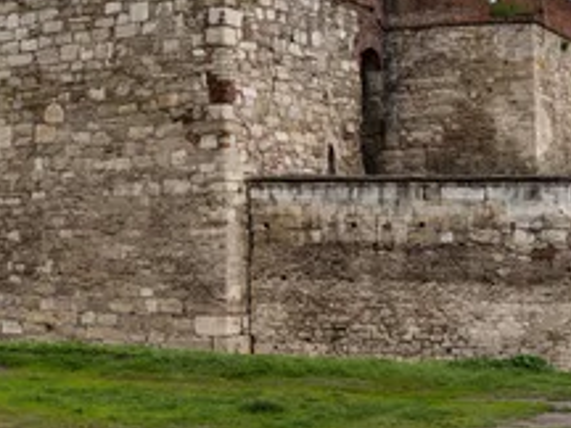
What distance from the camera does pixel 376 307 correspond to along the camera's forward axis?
21008 millimetres

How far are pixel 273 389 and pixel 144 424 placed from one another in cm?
317

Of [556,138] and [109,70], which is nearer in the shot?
[109,70]

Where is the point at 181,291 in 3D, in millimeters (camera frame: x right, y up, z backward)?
(-1632, -1209, -21500)

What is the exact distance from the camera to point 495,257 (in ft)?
67.7

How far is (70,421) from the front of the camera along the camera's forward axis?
46.5 feet

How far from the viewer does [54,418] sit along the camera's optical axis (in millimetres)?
14290

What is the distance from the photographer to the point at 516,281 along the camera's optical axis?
67.3 feet

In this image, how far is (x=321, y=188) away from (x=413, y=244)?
1.66m

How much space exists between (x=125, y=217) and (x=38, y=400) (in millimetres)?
6766

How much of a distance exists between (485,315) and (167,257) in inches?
195

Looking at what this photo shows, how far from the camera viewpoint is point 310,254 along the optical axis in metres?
21.3

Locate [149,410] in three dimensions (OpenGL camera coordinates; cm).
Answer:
(-147, -210, -1488)

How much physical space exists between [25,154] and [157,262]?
3276 mm

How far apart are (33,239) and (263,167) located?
13.6 ft

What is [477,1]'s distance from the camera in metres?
25.7

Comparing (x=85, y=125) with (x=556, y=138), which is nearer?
(x=85, y=125)

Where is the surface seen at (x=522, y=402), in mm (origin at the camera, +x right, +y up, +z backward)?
(2667, -2125, -15948)

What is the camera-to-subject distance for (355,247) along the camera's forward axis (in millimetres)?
21158

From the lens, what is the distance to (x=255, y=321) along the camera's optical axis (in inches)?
848

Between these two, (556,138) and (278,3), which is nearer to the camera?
(278,3)
